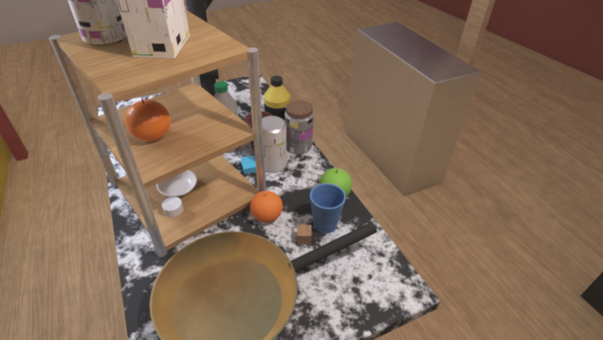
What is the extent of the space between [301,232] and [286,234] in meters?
0.044

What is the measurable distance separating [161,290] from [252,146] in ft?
1.415

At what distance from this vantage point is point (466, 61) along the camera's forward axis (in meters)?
2.148

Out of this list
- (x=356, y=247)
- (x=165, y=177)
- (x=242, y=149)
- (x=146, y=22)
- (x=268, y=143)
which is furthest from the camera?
(x=242, y=149)

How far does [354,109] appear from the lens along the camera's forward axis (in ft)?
7.190

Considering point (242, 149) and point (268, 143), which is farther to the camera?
point (242, 149)

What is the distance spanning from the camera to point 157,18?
559 millimetres

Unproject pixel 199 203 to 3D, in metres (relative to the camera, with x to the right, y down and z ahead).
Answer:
(-0.217, 0.072, 0.825)

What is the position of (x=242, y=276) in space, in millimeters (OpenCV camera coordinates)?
(-107, 194, 704)

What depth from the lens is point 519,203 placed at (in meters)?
1.948

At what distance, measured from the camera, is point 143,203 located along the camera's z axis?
25.19 inches

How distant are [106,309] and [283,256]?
1136mm

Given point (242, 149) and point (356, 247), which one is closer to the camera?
point (356, 247)

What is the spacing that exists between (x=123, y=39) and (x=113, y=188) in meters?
0.366

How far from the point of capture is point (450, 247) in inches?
68.26

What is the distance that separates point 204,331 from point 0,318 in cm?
131.0

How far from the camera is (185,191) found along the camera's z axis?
0.846 m

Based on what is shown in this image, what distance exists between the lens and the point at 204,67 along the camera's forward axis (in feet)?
1.933

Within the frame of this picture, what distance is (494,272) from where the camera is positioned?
164.2cm

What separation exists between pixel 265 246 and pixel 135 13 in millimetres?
436

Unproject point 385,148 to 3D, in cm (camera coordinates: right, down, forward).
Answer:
(43.3, -11.0, 200.3)

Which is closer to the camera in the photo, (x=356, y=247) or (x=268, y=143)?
(x=356, y=247)

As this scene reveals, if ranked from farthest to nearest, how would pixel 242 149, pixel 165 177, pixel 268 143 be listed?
1. pixel 242 149
2. pixel 268 143
3. pixel 165 177
